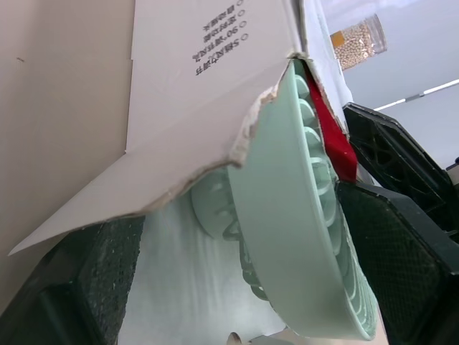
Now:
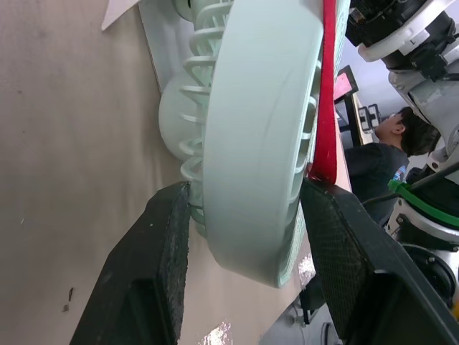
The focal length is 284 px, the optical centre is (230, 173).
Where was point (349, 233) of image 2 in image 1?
on the gripper
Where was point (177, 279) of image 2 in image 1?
on the gripper
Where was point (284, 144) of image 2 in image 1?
moved
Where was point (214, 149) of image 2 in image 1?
moved
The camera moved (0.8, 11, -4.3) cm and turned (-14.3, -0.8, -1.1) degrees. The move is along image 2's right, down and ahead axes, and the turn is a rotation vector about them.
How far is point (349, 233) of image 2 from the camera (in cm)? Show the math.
Match in image 1: it moves with the camera, so can't triangulate
Depth by eye ~ 6.3 cm
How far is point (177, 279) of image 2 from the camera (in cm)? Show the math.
Match in image 1: it moves with the camera, so can't triangulate
Depth by eye ~ 7.4 cm
